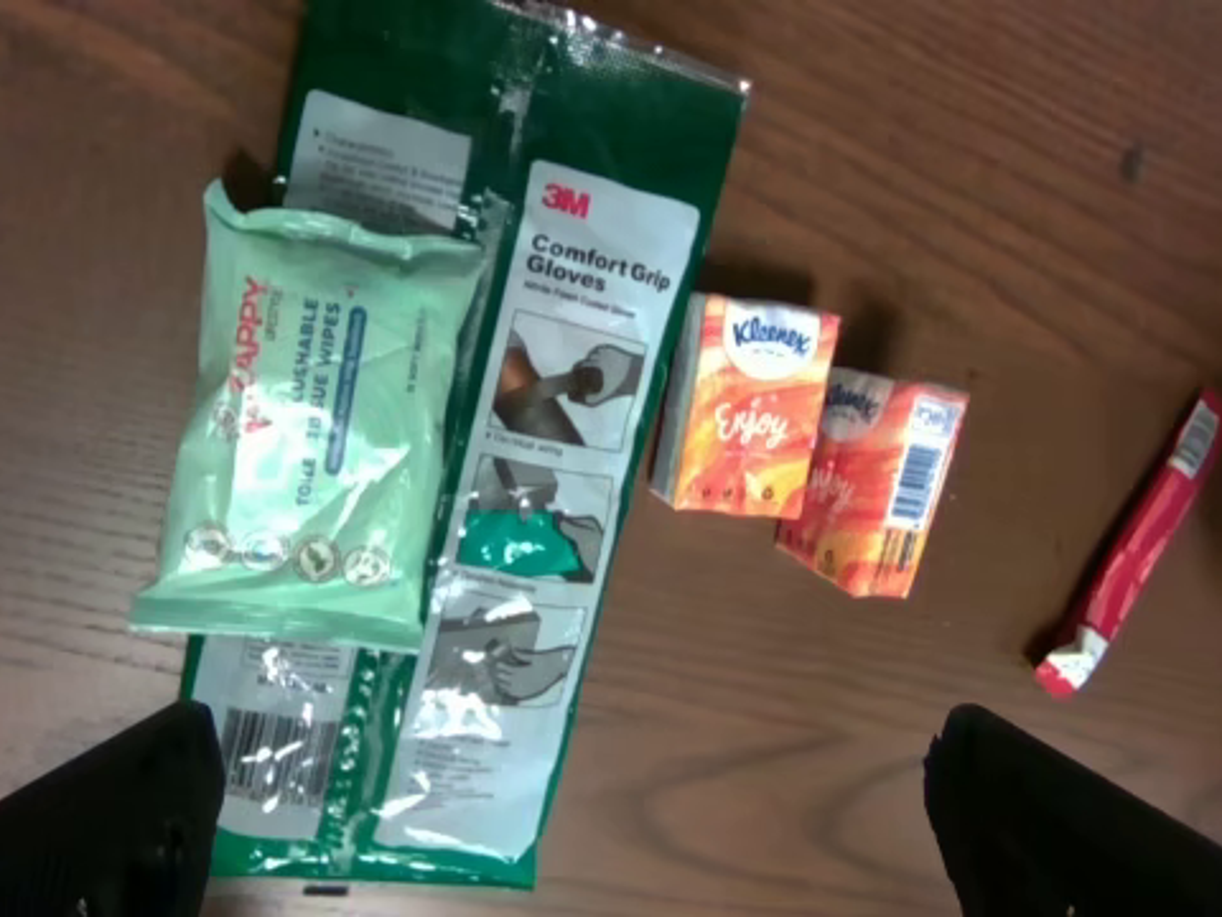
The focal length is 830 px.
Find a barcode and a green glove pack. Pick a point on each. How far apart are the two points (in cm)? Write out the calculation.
Barcode: pixel (276, 747), depth ≈ 27.4 cm
Green glove pack: pixel (515, 131), depth ≈ 25.5 cm
Gap in the image plane ≈ 21.3 cm
Depth gap = 27.4 - 25.5 = 1.9 cm
Distance = sqrt(gap in the image plane^2 + depth gap^2) = sqrt(21.3^2 + 1.9^2) = 21.4 cm
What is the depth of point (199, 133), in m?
0.24
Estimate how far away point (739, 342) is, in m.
0.27
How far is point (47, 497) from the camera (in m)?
0.25
